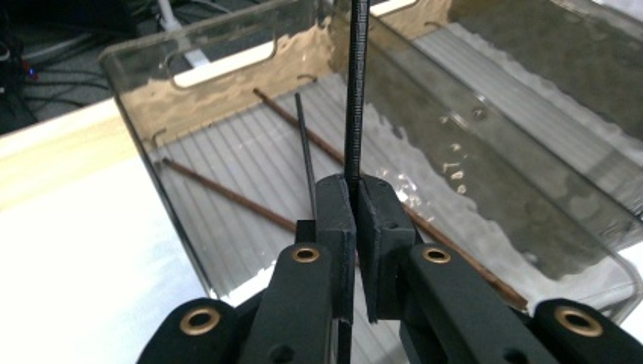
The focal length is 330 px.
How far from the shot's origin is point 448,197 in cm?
21.9

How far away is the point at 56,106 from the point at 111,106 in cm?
116.7

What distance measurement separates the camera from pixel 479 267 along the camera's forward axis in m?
0.207

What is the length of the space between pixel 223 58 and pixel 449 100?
0.166m

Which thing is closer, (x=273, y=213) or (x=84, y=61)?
(x=273, y=213)

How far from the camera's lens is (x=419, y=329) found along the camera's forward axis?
70mm

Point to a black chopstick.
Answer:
(354, 84)

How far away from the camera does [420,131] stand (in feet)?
0.696

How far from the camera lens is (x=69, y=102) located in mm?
1163

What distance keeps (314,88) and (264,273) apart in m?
0.170

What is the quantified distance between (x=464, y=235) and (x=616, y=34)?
209 mm

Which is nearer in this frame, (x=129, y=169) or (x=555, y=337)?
(x=555, y=337)

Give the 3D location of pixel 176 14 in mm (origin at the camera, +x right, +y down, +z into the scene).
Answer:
(-639, -741, 1443)

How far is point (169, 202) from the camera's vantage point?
0.481 ft

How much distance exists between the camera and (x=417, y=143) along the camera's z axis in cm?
22.0

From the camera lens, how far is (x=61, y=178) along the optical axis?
0.773ft

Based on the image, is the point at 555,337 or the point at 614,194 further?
the point at 614,194

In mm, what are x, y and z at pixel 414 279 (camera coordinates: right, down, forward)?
(19, 20, 68)
